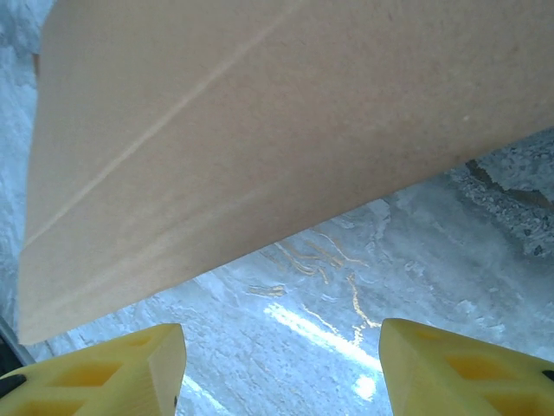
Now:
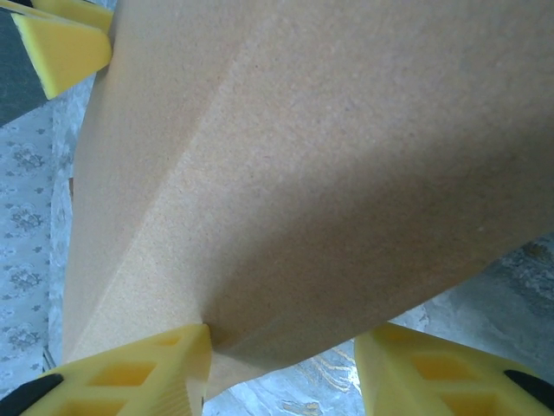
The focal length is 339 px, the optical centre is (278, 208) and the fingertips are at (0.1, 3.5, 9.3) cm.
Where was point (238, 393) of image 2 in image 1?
[204, 283]
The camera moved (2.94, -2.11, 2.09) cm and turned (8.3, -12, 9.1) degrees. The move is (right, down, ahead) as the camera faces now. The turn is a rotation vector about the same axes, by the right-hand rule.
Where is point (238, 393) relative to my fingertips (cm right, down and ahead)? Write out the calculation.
In image 1: (204, 283)
Lens distortion: small
Corrected for the turn = (204, 283) rotated by (-8.3, 12, -9.1) degrees = (291, 340)
Shift in x = 291 - 238 = 53 px
Pixels from centre = 291 - 278 = 13 px
Depth = (focal length · move right - pixels from centre · move ahead) / shift = (339 · 2.94 - 13 · 2.09) / 53 = (996.66 - 27.17) / 53 = 969.49 / 53 = 18.3 cm
Right of the camera = (x - centre x) · depth / focal length = (238 - 278) · 18.3 / 339 = -2.2 cm
Down from the camera = (y - centre y) · depth / focal length = (393 - 208) · 18.3 / 339 = 10.0 cm
From the fingertips = (right, down, depth) - fingertips = (-2.2, 10.0, 18.3) - (0.1, 3.5, 9.3) = (-2.3, 6.5, 9.0) cm
Would the fingertips close on that exact spot? no
